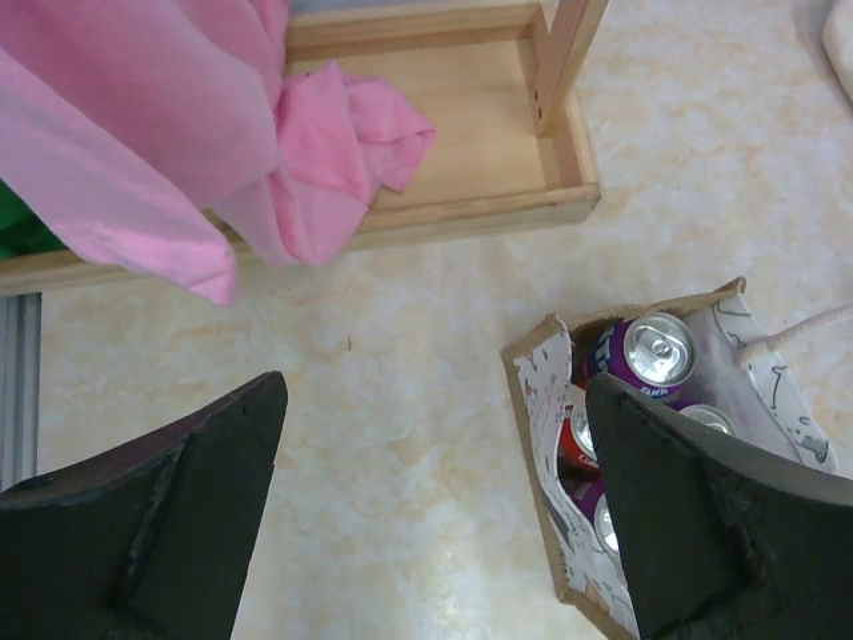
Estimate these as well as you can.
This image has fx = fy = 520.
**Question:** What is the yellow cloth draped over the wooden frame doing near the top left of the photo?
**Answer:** The cloth draped over the wooden frame is pink, not yellow.

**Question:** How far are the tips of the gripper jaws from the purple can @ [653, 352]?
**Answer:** 26.9 cm

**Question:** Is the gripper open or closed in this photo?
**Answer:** The gripper is open, with a wide gap between its two dark fingers.

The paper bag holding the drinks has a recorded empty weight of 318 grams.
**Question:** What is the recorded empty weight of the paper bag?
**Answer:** 318 grams

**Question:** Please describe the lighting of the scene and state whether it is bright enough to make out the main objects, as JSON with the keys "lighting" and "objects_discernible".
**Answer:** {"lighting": "bright indoor lighting", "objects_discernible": true}

